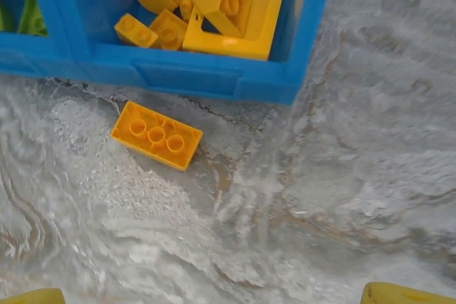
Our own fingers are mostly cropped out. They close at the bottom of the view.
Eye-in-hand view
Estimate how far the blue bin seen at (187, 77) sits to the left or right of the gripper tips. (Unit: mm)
Left: 16 mm
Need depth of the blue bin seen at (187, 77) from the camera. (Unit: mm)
204 mm
